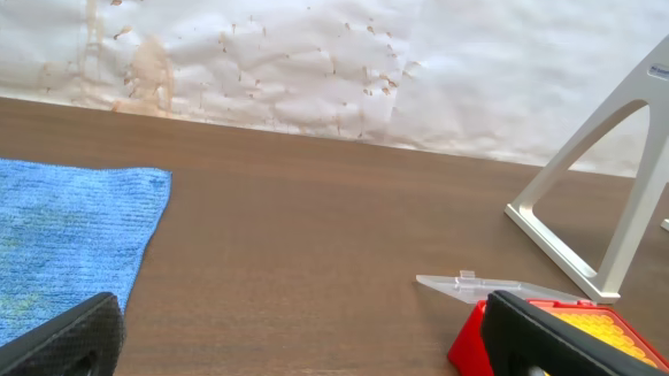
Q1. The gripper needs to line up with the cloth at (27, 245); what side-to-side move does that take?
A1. 23.7 cm to the left

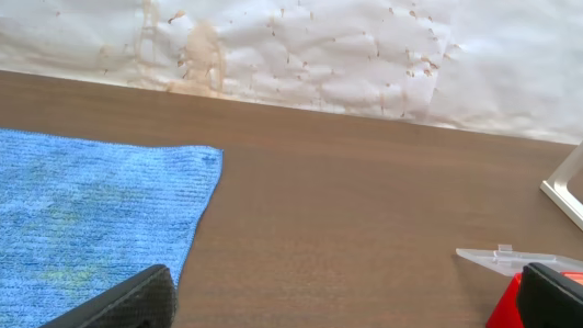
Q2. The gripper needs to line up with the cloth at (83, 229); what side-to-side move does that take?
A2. 23.0 cm to the left

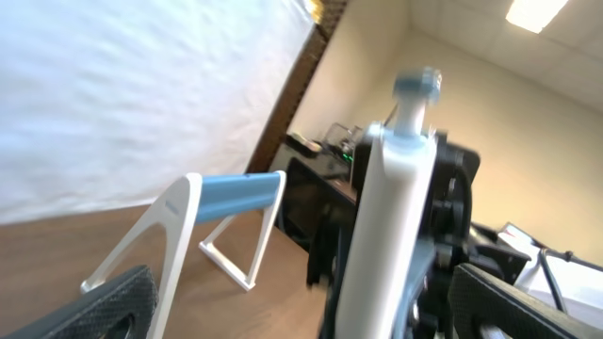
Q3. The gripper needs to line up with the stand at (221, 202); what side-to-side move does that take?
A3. 14.0 cm to the left

